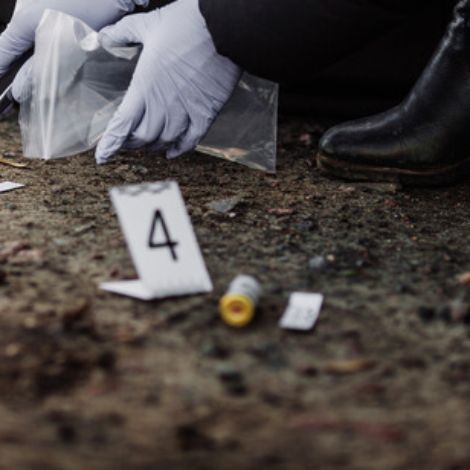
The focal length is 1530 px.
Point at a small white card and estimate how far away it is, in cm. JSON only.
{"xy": [159, 243], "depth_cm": 111.4}
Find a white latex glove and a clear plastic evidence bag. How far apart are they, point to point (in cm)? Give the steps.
White latex glove: at (168, 81), depth ≈ 123.0 cm
Clear plastic evidence bag: at (101, 90), depth ≈ 128.0 cm
Offset across the image ≈ 5.2 cm
Depth offset = 128.0 − 123.0 = 5.0 cm
Distance = √(offset across the image² + depth offset²) = √(5.2² + 5.0²) = 7.2 cm
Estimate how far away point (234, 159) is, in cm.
132.8
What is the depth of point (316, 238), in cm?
120.2
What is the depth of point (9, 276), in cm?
113.6
